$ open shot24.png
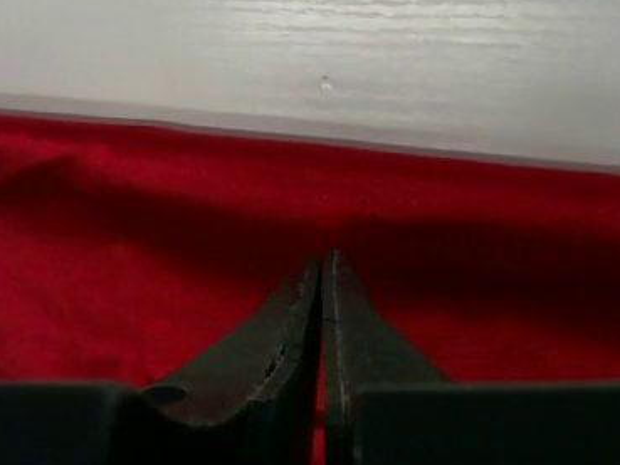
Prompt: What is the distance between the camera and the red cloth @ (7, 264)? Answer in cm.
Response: 23.2 centimeters

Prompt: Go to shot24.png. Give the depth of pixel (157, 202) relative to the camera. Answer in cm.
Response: 19.0 centimeters

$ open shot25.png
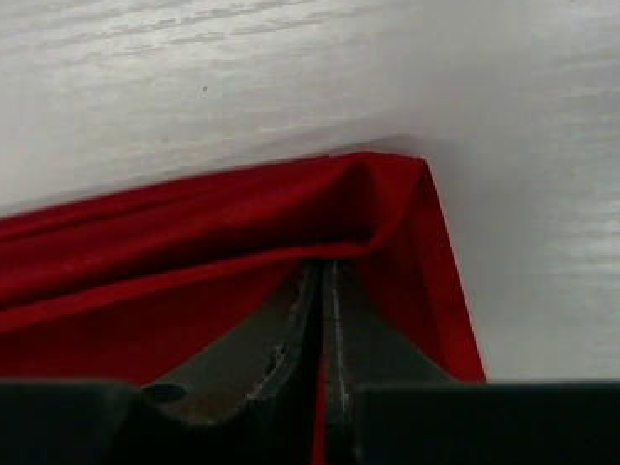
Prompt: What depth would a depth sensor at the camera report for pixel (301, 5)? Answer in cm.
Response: 13.9 centimeters

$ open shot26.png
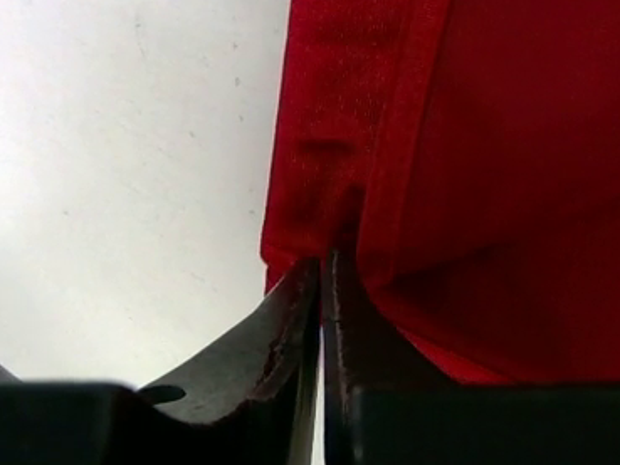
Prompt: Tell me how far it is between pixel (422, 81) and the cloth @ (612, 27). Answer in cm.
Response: 3.4 centimeters

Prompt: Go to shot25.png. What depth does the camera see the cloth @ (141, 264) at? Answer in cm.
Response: 16.2 centimeters

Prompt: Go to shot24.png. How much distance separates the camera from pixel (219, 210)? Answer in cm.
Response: 18.0 centimeters

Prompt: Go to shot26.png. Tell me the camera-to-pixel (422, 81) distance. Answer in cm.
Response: 11.9 centimeters

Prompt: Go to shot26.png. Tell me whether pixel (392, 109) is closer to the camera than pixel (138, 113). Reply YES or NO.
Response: YES

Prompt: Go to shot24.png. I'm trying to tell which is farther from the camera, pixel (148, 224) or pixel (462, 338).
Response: pixel (148, 224)

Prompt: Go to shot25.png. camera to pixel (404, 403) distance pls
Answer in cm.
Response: 3.4 centimeters

